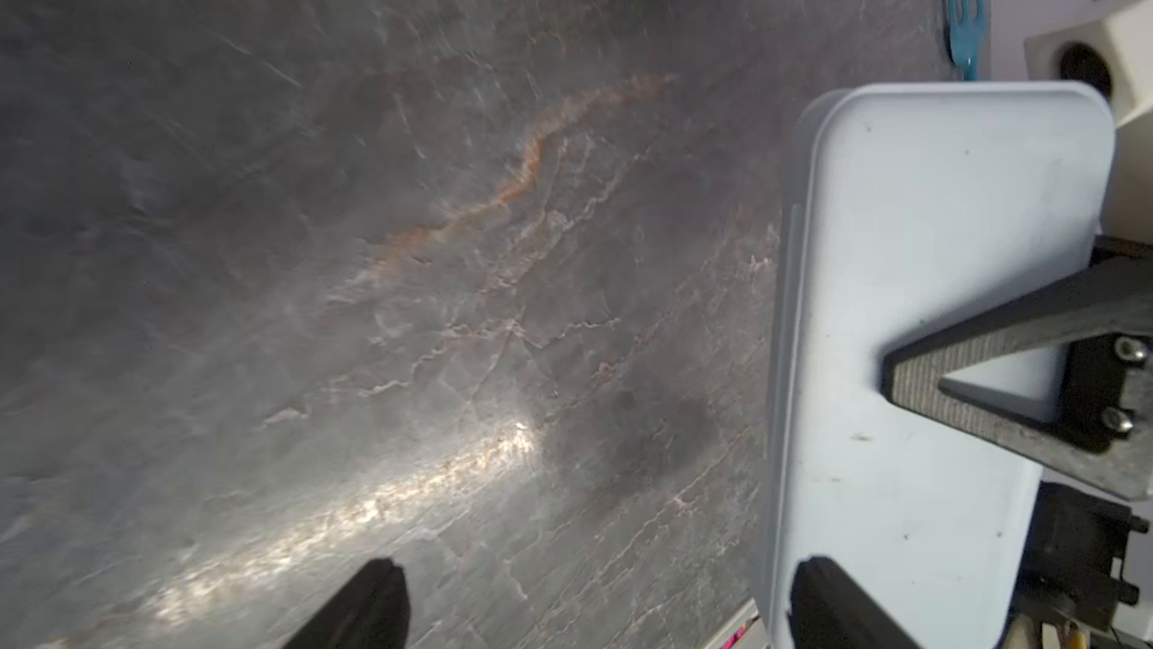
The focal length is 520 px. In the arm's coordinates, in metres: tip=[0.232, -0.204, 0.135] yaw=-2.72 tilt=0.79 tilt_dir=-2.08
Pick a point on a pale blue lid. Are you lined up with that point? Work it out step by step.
Pale blue lid: pixel (906, 198)
Spot straight below the gripper: (386, 434)
Error right in the image: about 0.099 m
Error up in the image: about 0.073 m
Image right, in the arm's axes = (cos(yaw), sin(yaw)) = (cos(-2.72), sin(-2.72)) = (-0.912, -0.409)
Image up, in the arm's axes = (-sin(yaw), cos(yaw)) = (0.409, -0.912)
Move = error right * image right + error up * image up = 0.099 * (-0.912, -0.409) + 0.073 * (0.409, -0.912) = (-0.060, -0.107) m
Target = tip + move = (0.232, -0.204) + (-0.060, -0.107) = (0.172, -0.311) m
Distance to move = sqrt((-0.060)^2 + (-0.107)^2) = 0.123 m
Lined up (within 0.02 m)? 0.123 >= 0.02, so no
